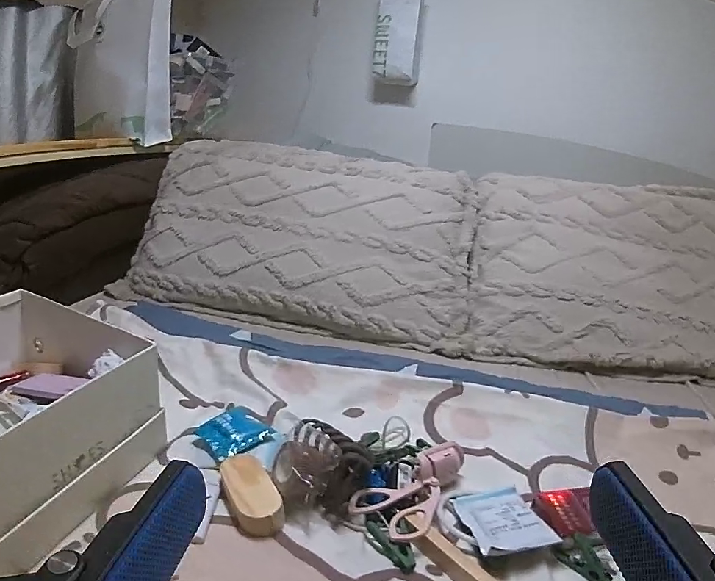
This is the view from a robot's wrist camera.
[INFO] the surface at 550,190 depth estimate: 31.7 inches.
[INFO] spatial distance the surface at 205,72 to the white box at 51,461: 38.9 inches.
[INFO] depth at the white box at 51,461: 10.5 inches.
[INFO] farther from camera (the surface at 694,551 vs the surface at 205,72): The surface at 205,72.
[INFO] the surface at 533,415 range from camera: 18.0 inches.
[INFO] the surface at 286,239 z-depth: 31.6 inches.
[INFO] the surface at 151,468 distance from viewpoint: 15.1 inches.
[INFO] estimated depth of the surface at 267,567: 11.0 inches.
